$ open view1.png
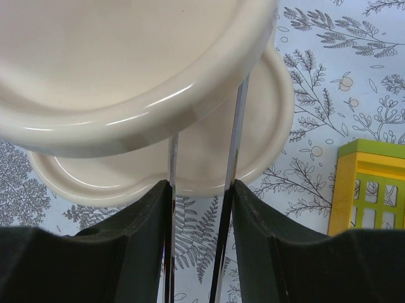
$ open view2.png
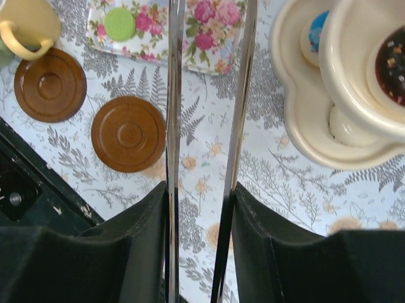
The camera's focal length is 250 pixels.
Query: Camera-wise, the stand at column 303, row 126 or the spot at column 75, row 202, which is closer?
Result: The stand at column 303, row 126.
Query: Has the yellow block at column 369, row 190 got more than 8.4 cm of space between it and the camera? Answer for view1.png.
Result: Yes.
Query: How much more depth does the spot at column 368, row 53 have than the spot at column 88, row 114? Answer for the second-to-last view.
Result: 14.5 cm.
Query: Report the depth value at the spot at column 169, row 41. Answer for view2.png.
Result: 33.9 cm.
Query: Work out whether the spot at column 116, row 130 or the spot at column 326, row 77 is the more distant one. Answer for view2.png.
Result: The spot at column 116, row 130.
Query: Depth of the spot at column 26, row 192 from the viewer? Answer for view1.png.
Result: 24.0 cm.
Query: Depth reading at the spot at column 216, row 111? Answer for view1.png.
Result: 22.5 cm.
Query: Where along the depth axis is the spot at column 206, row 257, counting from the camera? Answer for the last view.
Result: 36.3 cm.
